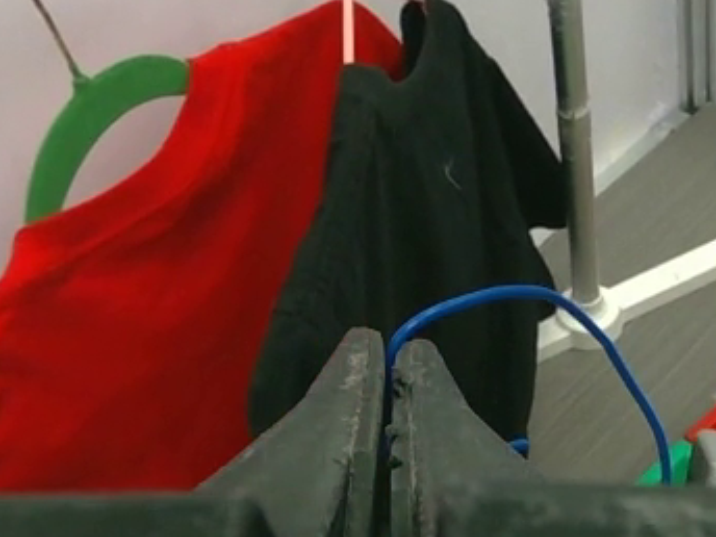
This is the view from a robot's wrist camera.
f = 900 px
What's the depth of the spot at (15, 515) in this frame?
Around 0.035 m.
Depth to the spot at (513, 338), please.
Around 0.646 m.
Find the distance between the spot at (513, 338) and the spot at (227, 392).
Around 0.252 m.
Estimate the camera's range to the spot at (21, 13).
Around 0.548 m.
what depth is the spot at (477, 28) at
Around 0.776 m.
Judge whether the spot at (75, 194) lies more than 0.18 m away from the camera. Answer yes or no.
Yes.
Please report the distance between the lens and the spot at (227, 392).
Around 0.469 m.
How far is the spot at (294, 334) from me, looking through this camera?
Around 0.317 m.
